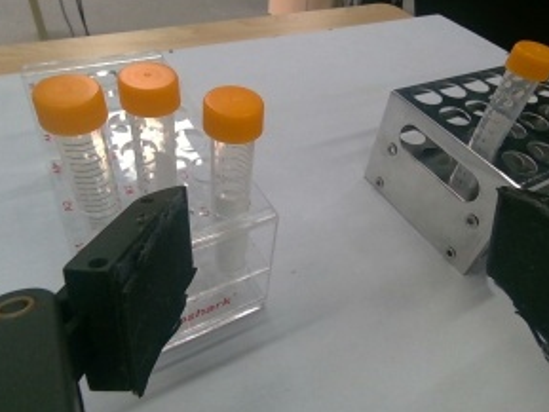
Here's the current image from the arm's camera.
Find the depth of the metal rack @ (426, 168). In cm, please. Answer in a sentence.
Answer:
The depth of the metal rack @ (426, 168) is 25cm.
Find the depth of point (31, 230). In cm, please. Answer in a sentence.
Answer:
The depth of point (31, 230) is 24cm.
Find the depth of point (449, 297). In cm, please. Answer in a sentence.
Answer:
The depth of point (449, 297) is 24cm.
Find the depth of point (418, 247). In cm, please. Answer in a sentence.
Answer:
The depth of point (418, 247) is 26cm.
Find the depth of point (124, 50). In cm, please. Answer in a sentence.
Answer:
The depth of point (124, 50) is 44cm.
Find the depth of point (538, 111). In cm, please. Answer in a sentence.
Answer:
The depth of point (538, 111) is 25cm.
